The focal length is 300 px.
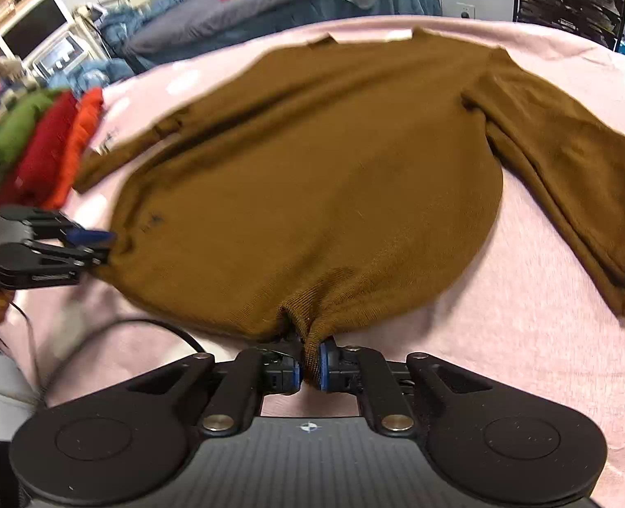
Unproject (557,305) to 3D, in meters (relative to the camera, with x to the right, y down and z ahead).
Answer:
(0.144, 0.029, 0.133)

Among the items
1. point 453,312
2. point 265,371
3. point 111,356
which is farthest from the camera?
point 111,356

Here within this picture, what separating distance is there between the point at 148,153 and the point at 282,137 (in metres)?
0.201

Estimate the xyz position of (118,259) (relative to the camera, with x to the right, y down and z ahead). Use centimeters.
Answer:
(-17.7, 0.5, 23.6)

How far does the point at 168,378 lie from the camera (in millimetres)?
72

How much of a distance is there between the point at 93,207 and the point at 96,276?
13.7cm

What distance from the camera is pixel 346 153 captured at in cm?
22.1

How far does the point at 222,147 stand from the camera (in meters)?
0.271

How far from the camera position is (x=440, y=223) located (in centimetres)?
15.2

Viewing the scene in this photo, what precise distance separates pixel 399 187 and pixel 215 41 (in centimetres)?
108.1

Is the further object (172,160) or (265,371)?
(172,160)

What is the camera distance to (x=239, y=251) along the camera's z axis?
19.3 centimetres

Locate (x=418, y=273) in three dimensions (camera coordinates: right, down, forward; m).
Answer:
(0.052, 0.009, 0.142)

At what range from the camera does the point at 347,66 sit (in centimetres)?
29.0

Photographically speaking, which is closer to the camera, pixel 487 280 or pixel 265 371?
pixel 265 371

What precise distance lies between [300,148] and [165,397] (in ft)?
0.728

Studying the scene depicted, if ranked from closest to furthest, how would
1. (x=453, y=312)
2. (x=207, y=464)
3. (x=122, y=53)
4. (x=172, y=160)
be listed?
(x=207, y=464)
(x=453, y=312)
(x=172, y=160)
(x=122, y=53)

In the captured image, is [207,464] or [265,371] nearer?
[207,464]

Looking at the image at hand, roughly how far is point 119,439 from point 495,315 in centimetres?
17.8

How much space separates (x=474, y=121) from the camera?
0.639 ft

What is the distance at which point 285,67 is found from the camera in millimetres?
330

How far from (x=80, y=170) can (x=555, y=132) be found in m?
0.589

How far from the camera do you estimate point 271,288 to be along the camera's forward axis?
0.166 metres
